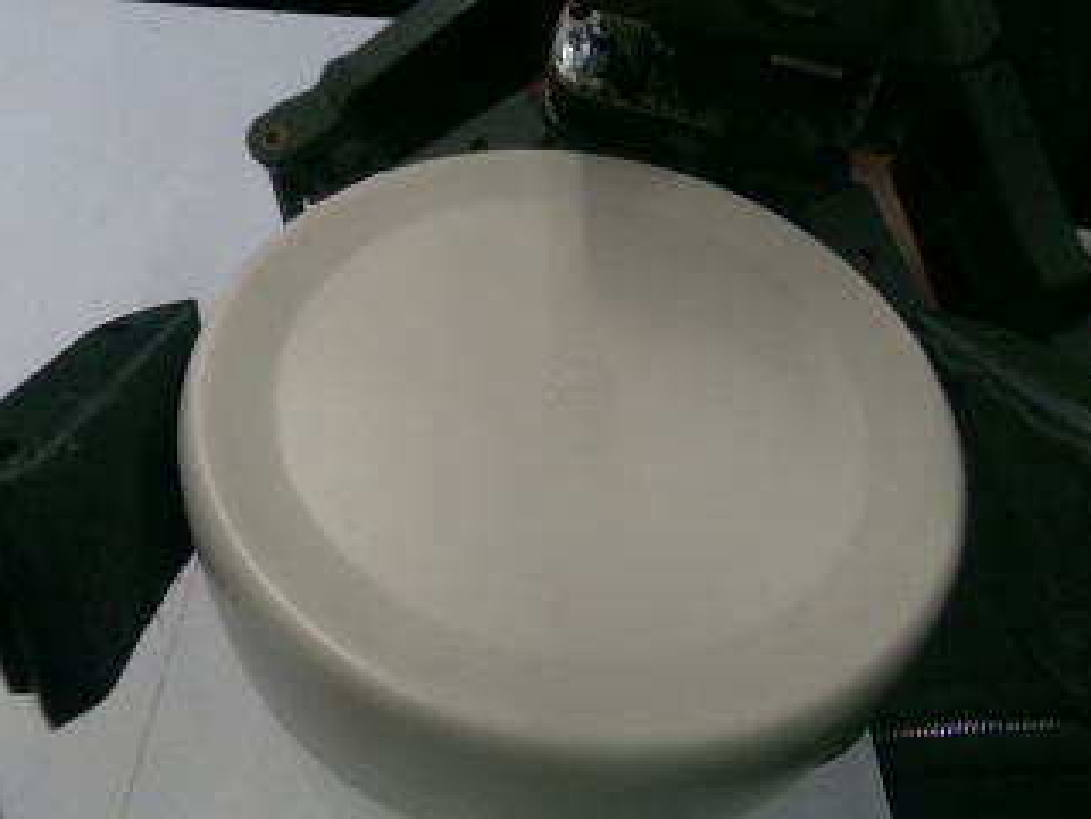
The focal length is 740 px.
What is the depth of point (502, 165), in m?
0.095
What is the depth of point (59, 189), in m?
0.338
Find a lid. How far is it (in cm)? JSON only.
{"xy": [574, 465], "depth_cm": 7.2}
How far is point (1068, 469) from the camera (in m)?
0.069
